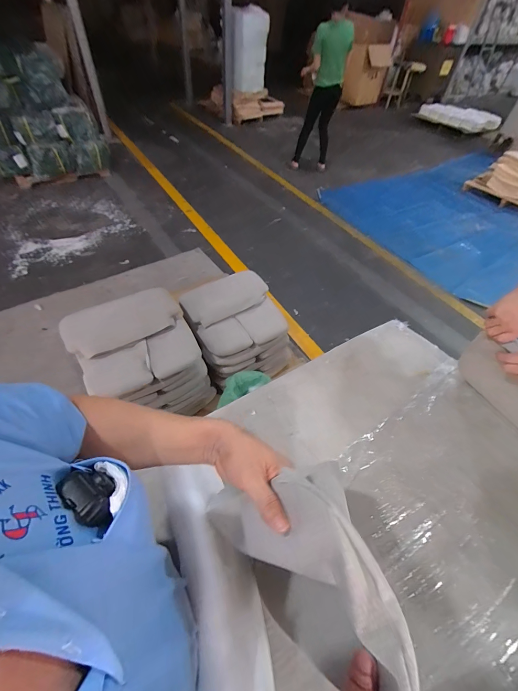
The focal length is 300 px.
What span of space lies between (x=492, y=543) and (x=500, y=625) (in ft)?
0.443

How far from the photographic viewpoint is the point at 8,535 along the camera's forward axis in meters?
0.193

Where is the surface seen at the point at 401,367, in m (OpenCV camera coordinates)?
(0.439, 0.069, 0.916)

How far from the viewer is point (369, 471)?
2.338 feet

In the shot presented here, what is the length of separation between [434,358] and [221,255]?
76.29 inches

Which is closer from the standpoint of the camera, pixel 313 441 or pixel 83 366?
pixel 313 441

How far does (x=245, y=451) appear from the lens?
1.148 ft

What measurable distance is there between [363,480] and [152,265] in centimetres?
217.4

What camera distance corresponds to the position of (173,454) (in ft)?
1.287

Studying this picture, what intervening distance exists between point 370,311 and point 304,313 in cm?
57.2

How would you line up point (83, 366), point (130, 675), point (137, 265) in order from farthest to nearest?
point (137, 265) → point (83, 366) → point (130, 675)

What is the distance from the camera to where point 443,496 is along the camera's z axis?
0.687 m

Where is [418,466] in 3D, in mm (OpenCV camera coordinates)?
(390, 297, 727)

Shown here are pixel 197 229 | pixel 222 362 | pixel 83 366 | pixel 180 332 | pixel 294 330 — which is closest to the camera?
pixel 83 366

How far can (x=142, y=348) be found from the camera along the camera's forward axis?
1.169m

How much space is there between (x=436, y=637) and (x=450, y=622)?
0.039 m

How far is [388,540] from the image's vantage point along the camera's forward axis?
2.051ft

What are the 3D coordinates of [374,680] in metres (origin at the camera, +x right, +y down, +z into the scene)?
(0.102, 0.296, 0.263)

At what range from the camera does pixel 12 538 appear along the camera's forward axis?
0.633ft

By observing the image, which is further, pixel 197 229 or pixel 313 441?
pixel 197 229

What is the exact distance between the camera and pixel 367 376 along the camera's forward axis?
89.7cm

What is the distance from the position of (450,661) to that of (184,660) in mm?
526

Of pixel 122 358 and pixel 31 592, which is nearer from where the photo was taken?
pixel 31 592
